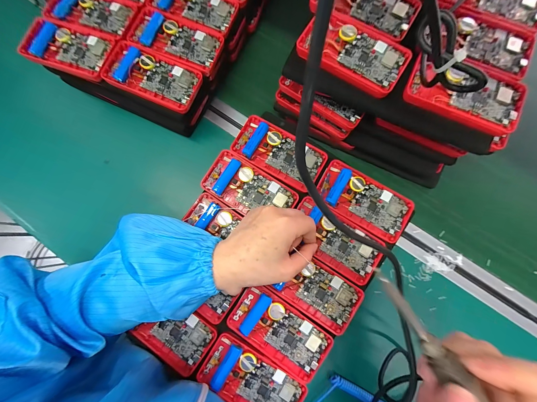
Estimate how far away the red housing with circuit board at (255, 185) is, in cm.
30.4
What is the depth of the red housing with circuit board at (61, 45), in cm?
30.5
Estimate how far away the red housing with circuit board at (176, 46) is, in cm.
32.3
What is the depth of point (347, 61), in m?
0.258
